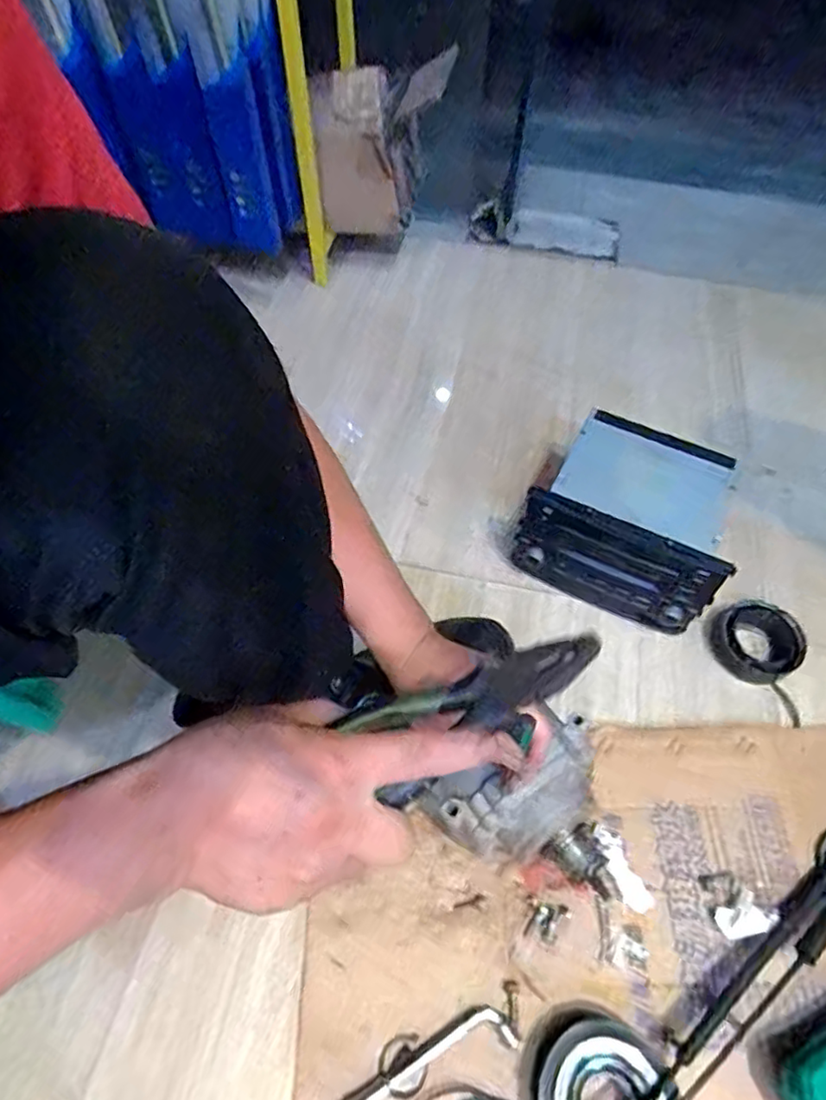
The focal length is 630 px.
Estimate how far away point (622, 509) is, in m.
0.653
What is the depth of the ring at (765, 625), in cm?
68.9
